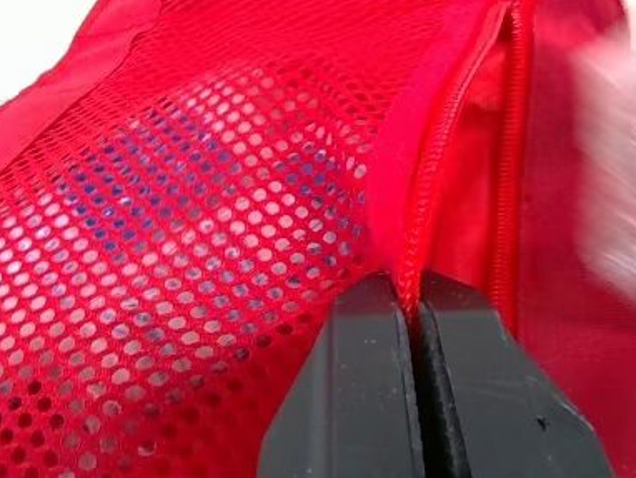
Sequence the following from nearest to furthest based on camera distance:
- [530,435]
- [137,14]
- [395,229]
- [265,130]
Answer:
[530,435] → [395,229] → [265,130] → [137,14]

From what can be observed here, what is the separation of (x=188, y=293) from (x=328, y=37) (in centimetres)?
8.7

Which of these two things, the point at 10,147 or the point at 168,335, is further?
the point at 10,147

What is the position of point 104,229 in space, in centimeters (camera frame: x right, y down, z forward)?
(-4.1, -0.2, 12.6)

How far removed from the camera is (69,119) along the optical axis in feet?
0.533

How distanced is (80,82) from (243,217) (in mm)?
88

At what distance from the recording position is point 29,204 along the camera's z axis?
13.5 centimetres

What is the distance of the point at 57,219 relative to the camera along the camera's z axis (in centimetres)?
13.0

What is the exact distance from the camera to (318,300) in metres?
0.108

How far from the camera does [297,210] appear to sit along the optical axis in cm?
12.0

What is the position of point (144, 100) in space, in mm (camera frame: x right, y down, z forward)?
(-41, -33, 157)

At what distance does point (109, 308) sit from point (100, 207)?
0.084ft

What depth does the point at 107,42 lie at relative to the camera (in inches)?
7.79

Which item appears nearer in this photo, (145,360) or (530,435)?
(530,435)

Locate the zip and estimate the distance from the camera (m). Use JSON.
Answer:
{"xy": [472, 80], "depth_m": 0.133}

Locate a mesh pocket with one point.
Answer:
(139,210)

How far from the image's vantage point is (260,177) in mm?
127

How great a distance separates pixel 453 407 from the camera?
6.3 cm

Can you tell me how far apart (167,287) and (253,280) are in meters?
0.015
